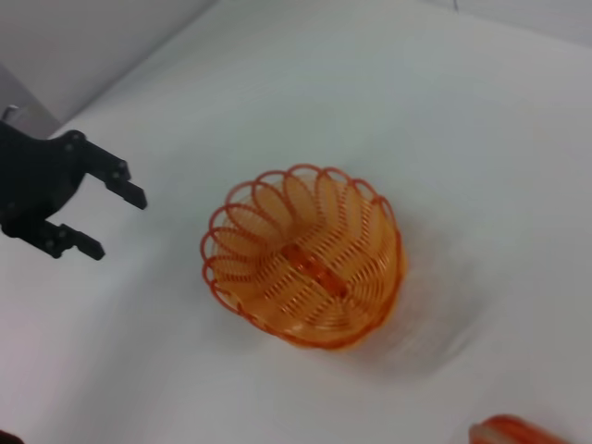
Input: What's the camera's distance to the basket at pixel column 305, row 268?
Output: The basket at pixel column 305, row 268 sits 42.3 cm from the camera.
Input: I'd like the distance from the camera to the spot at pixel column 345, row 298.
Output: Seen from the camera, the spot at pixel column 345, row 298 lies at a depth of 39.2 cm.
Input: From where this photo was taken, how far away is the spot at pixel column 252, row 423?
Output: The camera depth at the spot at pixel column 252, row 423 is 38.4 cm.
Input: Is the spot at pixel column 436, row 81 more remote from the camera than the spot at pixel column 555, row 165? (Y/N)
Output: Y
Input: how far away is the spot at pixel column 252, row 423 from the basket at pixel column 305, row 268
Output: distance from the basket at pixel column 305, row 268 to the spot at pixel column 252, row 423 is roughly 11.5 cm
Input: Which sits closer to the camera, the spot at pixel column 308, row 429 or the spot at pixel column 274, row 244, in this frame?
Output: Looking at the spot at pixel column 308, row 429 and the spot at pixel column 274, row 244, what sits nearer the lens is the spot at pixel column 308, row 429.
